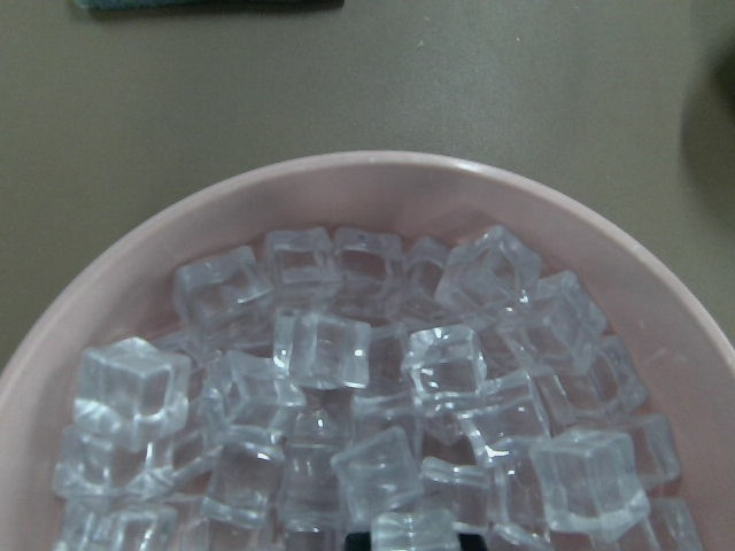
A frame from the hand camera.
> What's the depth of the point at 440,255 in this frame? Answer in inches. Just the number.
6.6
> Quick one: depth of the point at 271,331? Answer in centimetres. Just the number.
16.5
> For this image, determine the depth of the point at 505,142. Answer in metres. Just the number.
0.244
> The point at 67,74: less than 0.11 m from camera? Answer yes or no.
no
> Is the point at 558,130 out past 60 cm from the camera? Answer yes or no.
no
